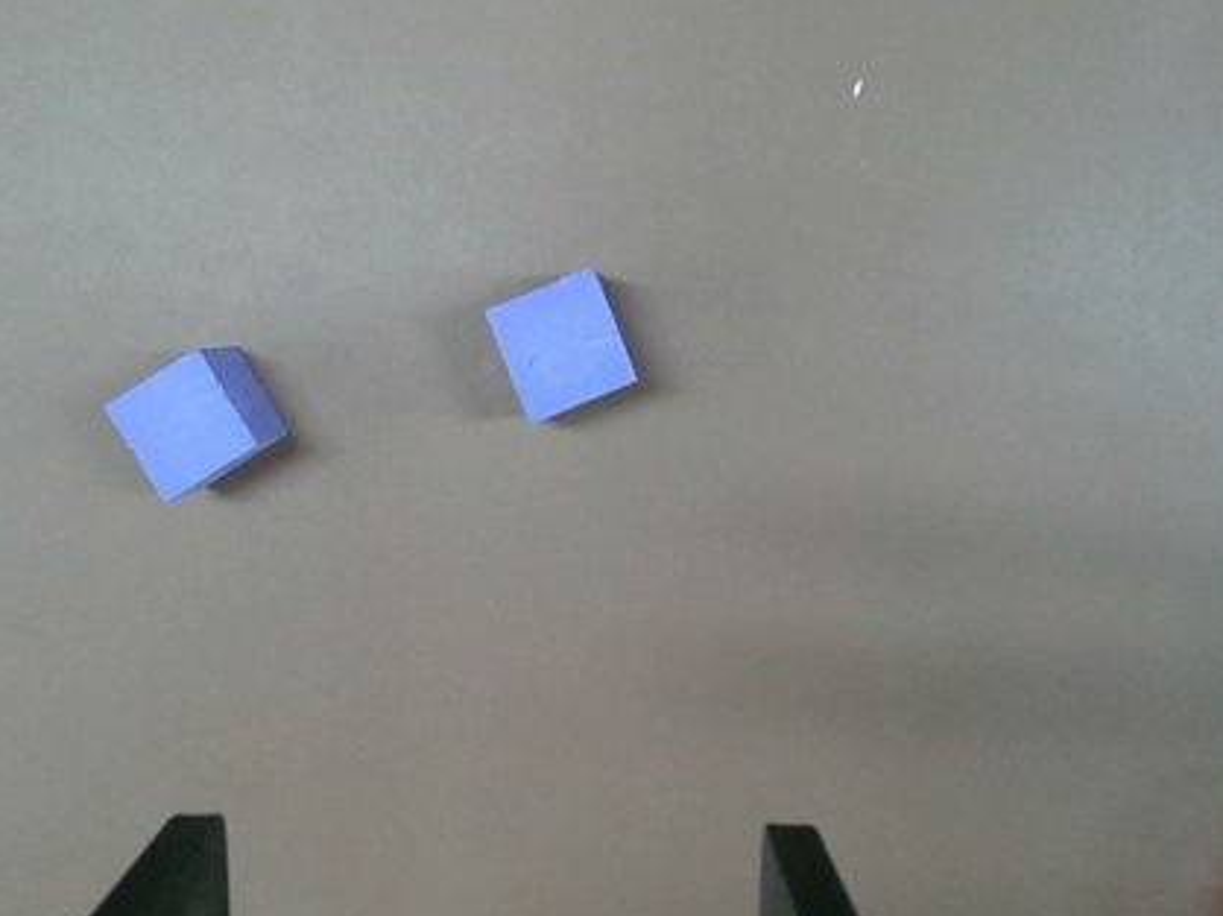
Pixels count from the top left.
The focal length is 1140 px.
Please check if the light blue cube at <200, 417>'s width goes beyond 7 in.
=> No
